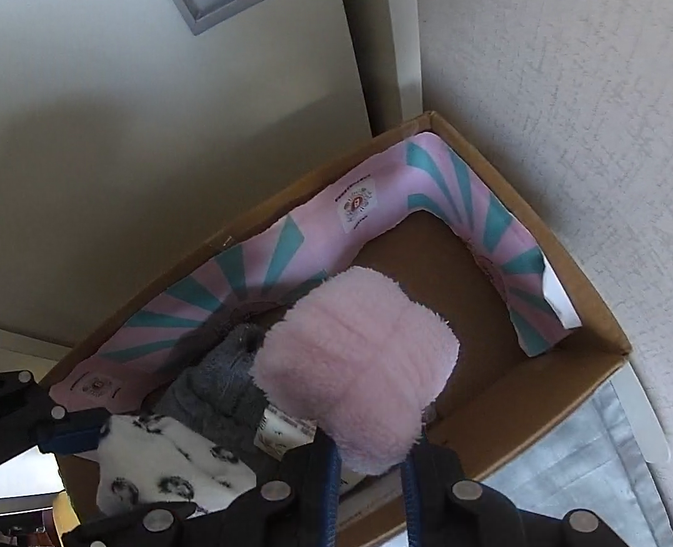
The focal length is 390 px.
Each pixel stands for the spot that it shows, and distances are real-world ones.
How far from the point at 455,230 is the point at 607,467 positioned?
0.204m

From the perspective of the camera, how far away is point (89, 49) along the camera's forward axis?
0.399 feet

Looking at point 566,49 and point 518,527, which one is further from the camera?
point 566,49

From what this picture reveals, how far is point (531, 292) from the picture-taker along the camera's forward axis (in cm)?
18.8

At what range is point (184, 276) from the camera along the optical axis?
0.684 feet

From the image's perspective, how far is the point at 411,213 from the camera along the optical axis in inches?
10.52

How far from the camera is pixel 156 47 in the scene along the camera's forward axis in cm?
14.2

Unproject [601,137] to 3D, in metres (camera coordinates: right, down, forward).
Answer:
(0.123, -0.069, 0.143)

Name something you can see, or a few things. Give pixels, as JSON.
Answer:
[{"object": "spotted sock", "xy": [160, 471]}, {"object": "fluffy pink sock", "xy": [359, 364]}]

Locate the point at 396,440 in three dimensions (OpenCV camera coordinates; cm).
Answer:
(1.5, 4.3, 9.3)

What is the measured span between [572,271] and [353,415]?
0.448 feet

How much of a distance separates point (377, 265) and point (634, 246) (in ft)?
0.552

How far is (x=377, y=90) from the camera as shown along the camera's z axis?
241 millimetres

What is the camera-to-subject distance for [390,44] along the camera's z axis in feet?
0.632

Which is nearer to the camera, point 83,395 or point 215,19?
point 215,19

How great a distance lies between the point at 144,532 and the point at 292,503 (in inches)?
1.27

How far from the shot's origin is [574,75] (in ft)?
0.449

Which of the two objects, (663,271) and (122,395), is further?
(122,395)
